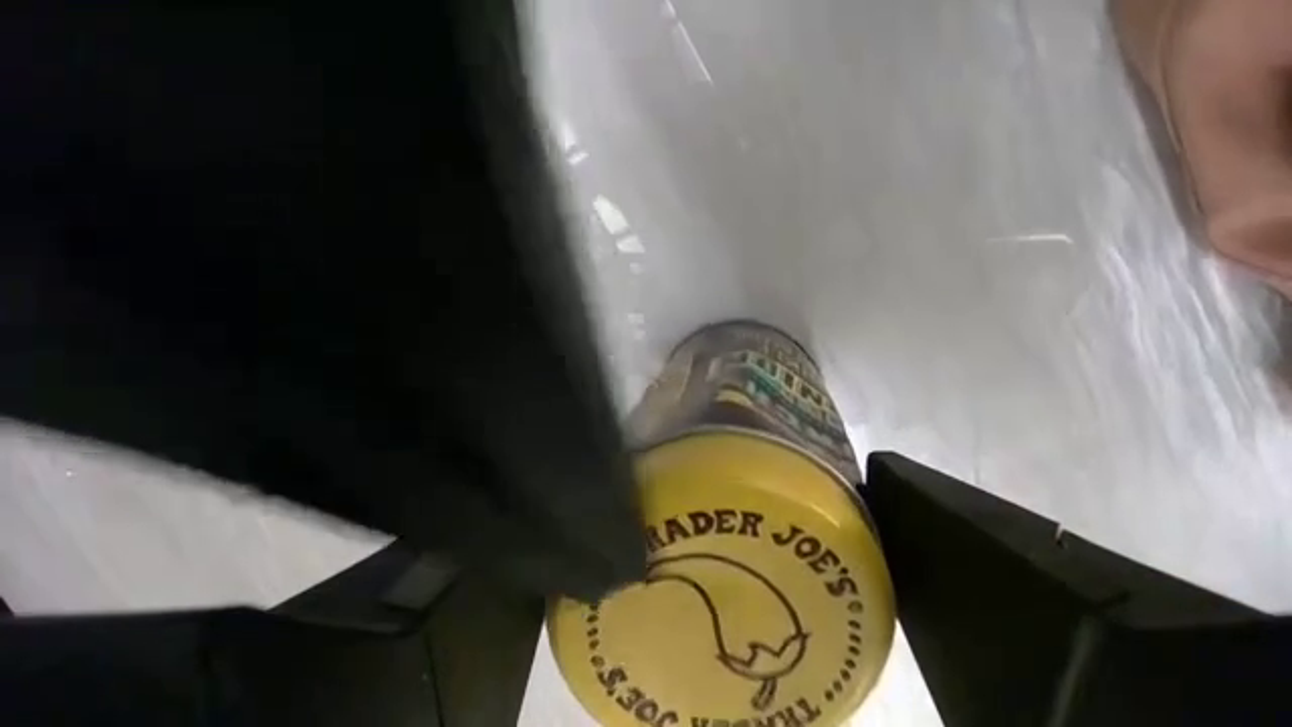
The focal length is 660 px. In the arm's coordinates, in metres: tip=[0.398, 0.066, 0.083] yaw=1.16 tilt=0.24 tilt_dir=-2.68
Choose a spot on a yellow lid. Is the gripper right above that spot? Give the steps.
Yellow lid: pixel (729, 594)
Going straight down, the gripper lands at: (724, 476)
Offset right in the image ≈ 0.002 m
Offset up in the image ≈ -0.010 m
Image right, in the arm's axes = (cos(yaw), sin(yaw)) = (cos(1.16), sin(1.16)) = (0.399, 0.917)
Image up, in the arm's axes = (-sin(yaw), cos(yaw)) = (-0.917, 0.399)
Move = offset right × image right + offset up × image up = 0.002 × (0.399, 0.917) + (-0.010) × (-0.917, 0.399) = (0.010, -0.002) m
Goal = tip + move = (0.398, 0.066) + (0.010, -0.002) = (0.408, 0.064) m
Distance to move = √(0.010² + (-0.002)²) = 0.010 m
Lined up (within 0.02 m)? 0.010 < 0.02, so yes
